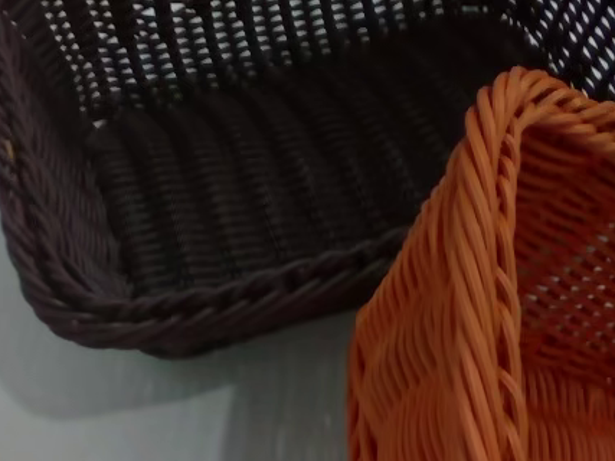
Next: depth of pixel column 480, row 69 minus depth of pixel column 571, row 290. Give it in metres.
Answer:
Roughly 0.151 m
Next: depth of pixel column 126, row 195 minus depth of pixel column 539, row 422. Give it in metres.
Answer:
Roughly 0.082 m
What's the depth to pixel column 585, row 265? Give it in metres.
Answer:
Roughly 0.376 m
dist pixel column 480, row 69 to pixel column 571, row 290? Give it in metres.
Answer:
Roughly 0.195 m
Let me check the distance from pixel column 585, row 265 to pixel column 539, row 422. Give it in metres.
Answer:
Roughly 0.073 m
